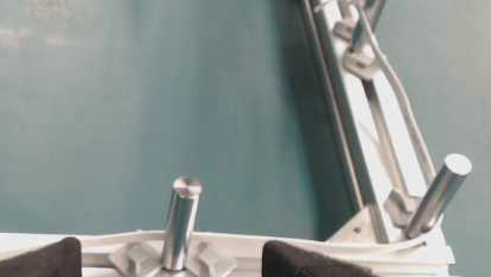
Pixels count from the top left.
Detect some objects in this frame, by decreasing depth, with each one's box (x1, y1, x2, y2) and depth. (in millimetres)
1. metal cylindrical peg: [406, 154, 472, 239], 334 mm
2. metal cylindrical peg: [162, 177, 203, 271], 322 mm

